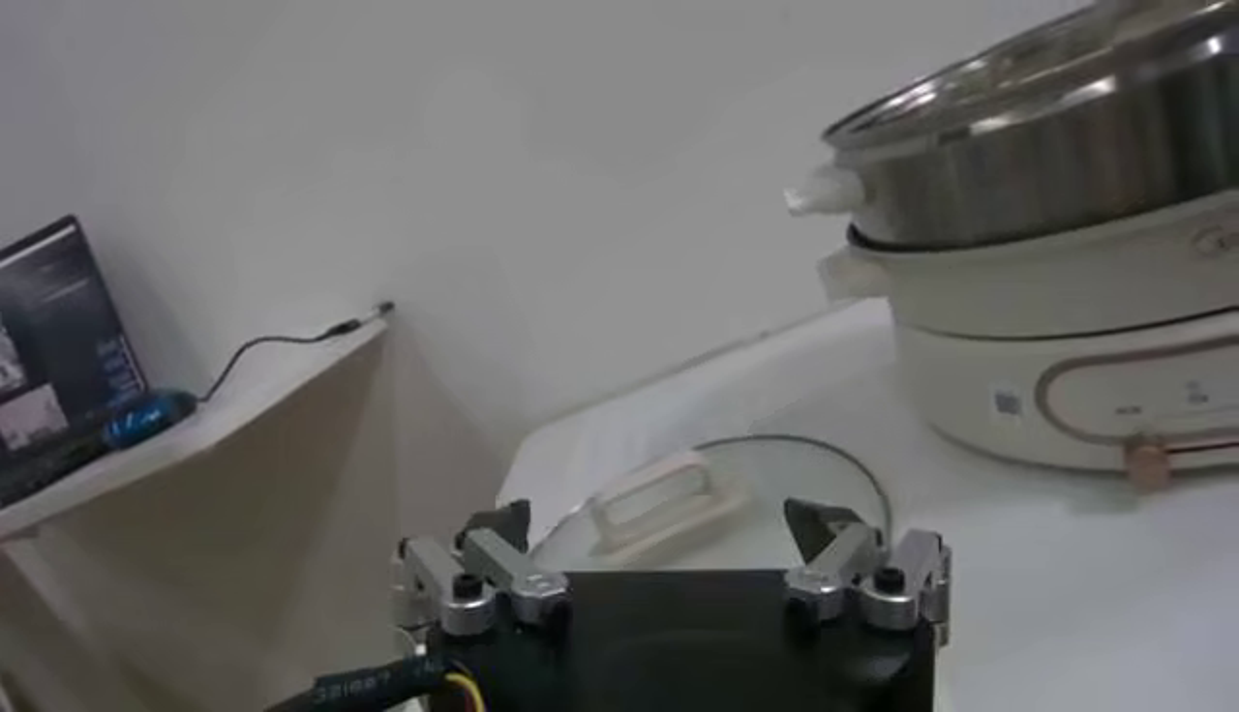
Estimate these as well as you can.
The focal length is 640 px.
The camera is 259mm above the work surface.
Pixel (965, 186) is 181mm above the work surface.
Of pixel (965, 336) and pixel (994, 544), pixel (994, 544) is lower.
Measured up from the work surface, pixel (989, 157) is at 192mm.
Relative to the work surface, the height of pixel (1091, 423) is 45mm.
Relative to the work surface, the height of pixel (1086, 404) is 56mm.
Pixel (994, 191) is 176mm above the work surface.
